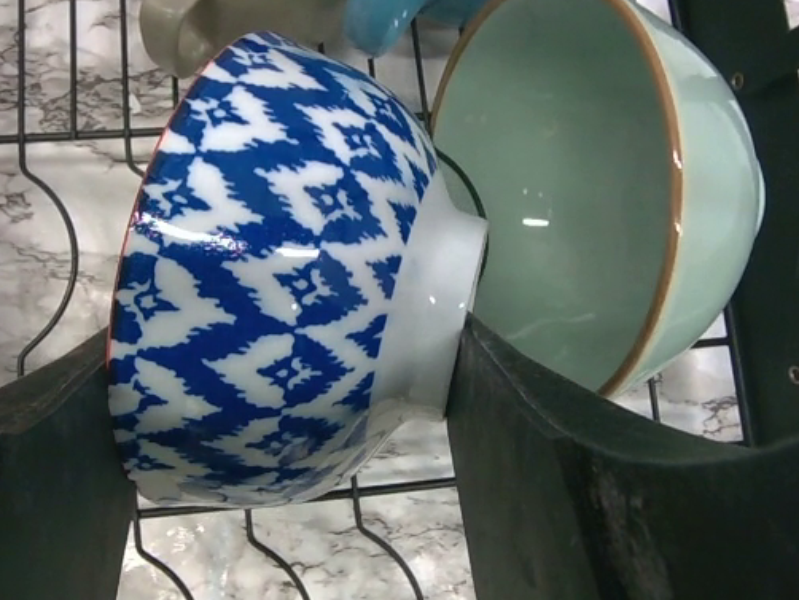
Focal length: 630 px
> How far is the blue-patterned bowl located at [290, 285] from where the picture was taken (centimeters)?
around 10.3 centimetres
> gripper aperture needed for the blue-patterned bowl located at [290, 285] (centimeters)?
around 6.5 centimetres
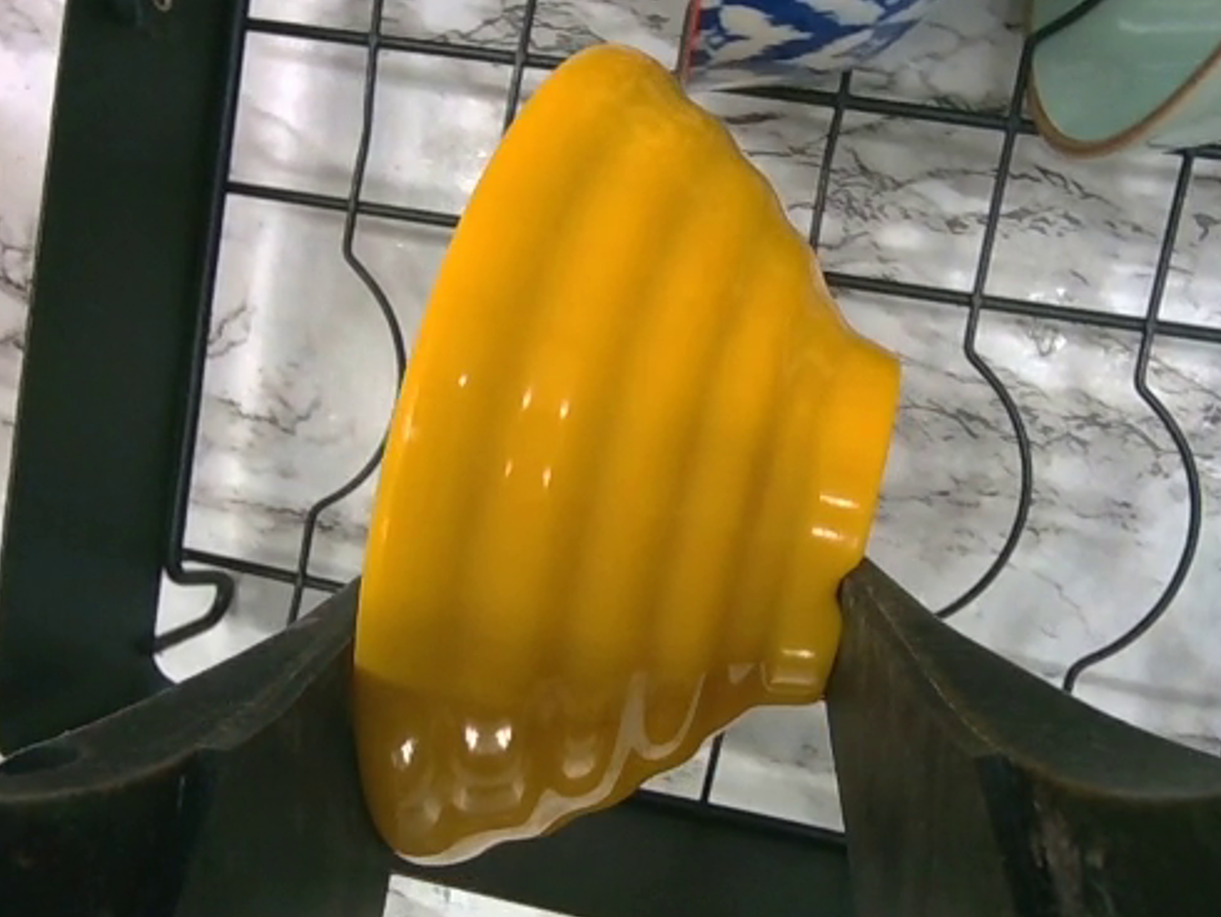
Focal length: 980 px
> How far is the yellow ribbed bowl located at [614, 414] from where the picture was taken (centimeters)?
around 10.5 centimetres
